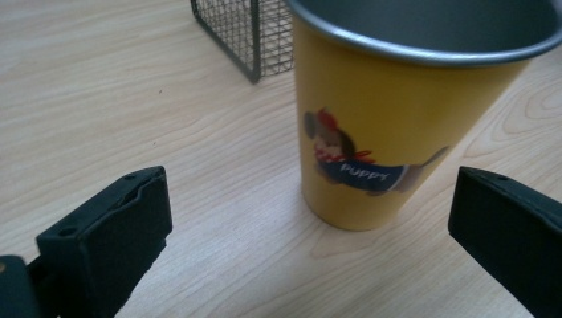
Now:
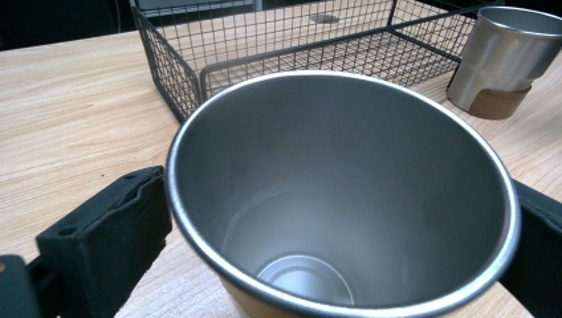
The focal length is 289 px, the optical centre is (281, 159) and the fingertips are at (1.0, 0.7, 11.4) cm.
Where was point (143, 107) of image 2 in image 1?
[186, 37]
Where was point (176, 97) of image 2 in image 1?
[217, 27]
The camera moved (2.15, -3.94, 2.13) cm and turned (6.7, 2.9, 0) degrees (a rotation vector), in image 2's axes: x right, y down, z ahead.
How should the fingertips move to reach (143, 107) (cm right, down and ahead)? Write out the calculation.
In image 1: (186, 37)
Lens distortion: small
Without the rotation = (186, 37) rotated by (-6.7, -2.9, 0) degrees = (174, 73)
Disparity in y = 73 - 107 = -34 px
Pixels from centre = 73 - 159 = -86 px
Depth = (focal length * move down - pixels from centre * move ahead) / disparity = (289 * (-3.94) - (-86) * 2.13) / (-34) = (-1138.66 - (-183.18)) / (-34) = -955.48 / (-34) = 28.1 cm
Right of the camera = (x - centre x) * depth / focal length = (143 - 281) * 28.1 / 289 = -13.4 cm
Down from the camera = (y - centre y) * depth / focal length = (107 - 159) * 28.1 / 289 = -5.1 cm
Offset = (right, down, depth) - fingertips = (-13.4, -5.1, 28.1) - (1.0, 0.7, 11.4) = (-14.4, -5.8, 16.7) cm
Is that point where the fingertips would close? no
